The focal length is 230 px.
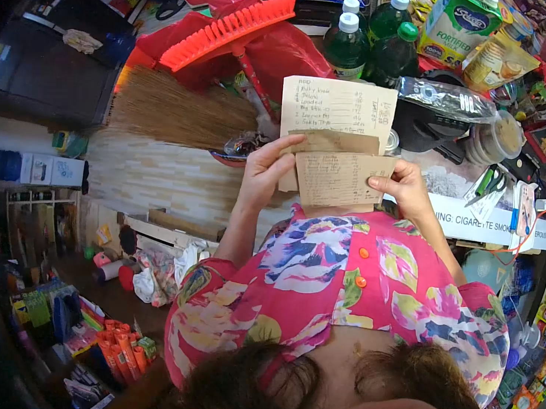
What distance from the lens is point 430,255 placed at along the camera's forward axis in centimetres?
24.0

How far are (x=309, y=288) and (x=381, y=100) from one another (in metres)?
0.253

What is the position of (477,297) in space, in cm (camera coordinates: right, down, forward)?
(28.9, 14.1, 20.8)

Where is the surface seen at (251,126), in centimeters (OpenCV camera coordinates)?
(-9.6, -32.1, 90.9)

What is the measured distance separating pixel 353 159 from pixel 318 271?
0.158 meters

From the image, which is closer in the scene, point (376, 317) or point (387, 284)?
point (376, 317)

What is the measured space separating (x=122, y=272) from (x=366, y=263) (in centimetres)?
133.2

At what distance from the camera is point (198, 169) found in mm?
1431

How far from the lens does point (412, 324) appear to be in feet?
0.552

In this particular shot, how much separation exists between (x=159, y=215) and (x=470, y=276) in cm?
166.9

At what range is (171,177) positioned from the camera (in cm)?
133.3

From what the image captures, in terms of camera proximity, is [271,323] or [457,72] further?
[457,72]

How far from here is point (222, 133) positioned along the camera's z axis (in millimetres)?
837

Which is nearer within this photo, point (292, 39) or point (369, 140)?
point (369, 140)

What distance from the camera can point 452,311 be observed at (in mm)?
174

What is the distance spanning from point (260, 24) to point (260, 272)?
1.311 ft

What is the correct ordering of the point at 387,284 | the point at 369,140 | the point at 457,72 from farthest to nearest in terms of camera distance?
the point at 457,72, the point at 369,140, the point at 387,284

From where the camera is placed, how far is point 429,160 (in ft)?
1.583

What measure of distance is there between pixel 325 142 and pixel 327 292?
19.5cm

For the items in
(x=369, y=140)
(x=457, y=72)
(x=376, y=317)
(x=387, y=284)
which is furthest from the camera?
(x=457, y=72)

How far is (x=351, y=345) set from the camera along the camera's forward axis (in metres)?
0.162

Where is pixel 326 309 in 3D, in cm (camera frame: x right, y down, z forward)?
(4.9, 10.1, 19.8)

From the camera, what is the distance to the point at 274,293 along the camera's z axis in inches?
8.44
